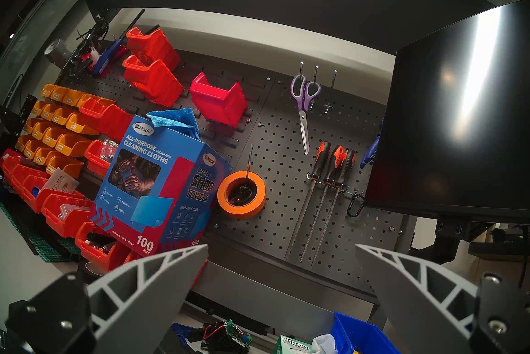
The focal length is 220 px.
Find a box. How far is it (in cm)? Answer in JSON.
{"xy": [154, 201], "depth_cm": 39.2}
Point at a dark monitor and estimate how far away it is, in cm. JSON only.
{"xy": [479, 138], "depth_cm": 24.4}
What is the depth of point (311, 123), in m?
0.62
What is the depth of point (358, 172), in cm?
57.7
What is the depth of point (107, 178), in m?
0.41
